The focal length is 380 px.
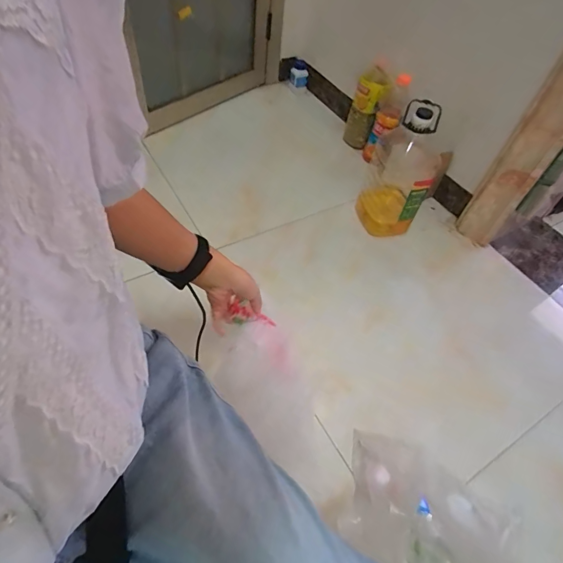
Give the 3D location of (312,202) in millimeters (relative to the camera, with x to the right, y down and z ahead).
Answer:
(112, -286, 1390)

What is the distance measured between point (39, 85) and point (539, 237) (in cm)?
143.7

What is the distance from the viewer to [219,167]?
4.938ft

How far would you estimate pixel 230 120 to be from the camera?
158.7 cm

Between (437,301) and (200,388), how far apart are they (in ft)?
2.777

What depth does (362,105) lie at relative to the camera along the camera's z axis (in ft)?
4.437

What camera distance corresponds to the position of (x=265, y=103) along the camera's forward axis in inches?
66.09

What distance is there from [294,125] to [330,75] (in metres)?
0.237

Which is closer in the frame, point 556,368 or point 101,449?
point 101,449

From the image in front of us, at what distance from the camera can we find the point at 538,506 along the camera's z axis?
2.681 ft

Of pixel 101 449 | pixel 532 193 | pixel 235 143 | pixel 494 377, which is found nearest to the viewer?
pixel 101 449

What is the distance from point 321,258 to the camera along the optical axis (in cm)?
118.4

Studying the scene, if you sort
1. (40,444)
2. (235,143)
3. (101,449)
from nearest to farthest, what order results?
(40,444)
(101,449)
(235,143)

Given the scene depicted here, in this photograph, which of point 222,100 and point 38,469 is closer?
point 38,469

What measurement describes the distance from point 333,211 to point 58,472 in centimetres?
111.3

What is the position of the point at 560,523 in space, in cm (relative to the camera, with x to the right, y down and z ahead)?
(57.5, 49.9, 79.3)

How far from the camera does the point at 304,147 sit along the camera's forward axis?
160.2 centimetres

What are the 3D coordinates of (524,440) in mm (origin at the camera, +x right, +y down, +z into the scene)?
(549, 359, 870)

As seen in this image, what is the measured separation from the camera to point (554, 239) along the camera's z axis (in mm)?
1247

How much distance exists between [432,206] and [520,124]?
0.361m

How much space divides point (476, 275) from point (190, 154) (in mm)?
1110

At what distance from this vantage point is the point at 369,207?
3.940 feet
